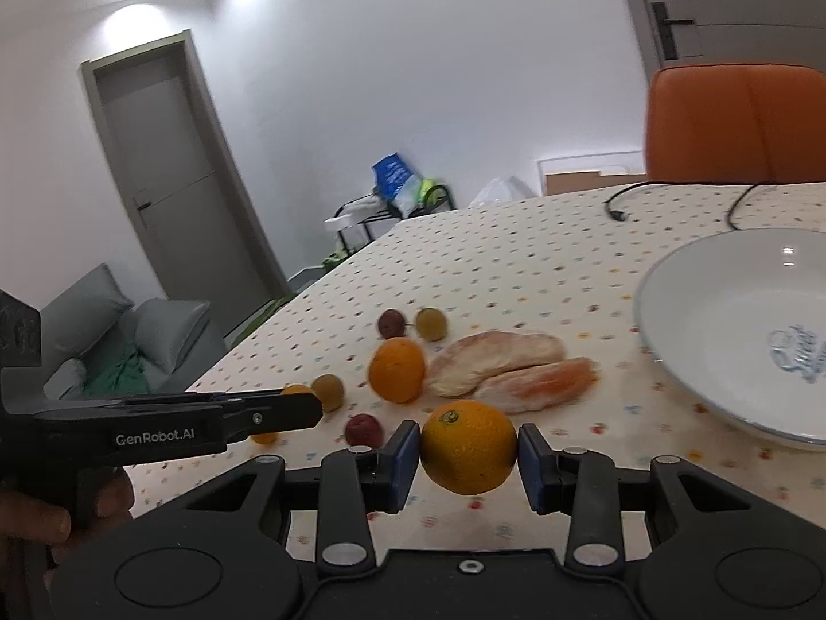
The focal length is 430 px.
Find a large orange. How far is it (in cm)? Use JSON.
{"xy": [466, 437], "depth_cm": 12.7}
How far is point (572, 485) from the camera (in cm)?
9.4
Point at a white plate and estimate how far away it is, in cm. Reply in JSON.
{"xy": [789, 329], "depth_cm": 21.6}
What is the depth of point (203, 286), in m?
2.34
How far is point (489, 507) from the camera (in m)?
0.19
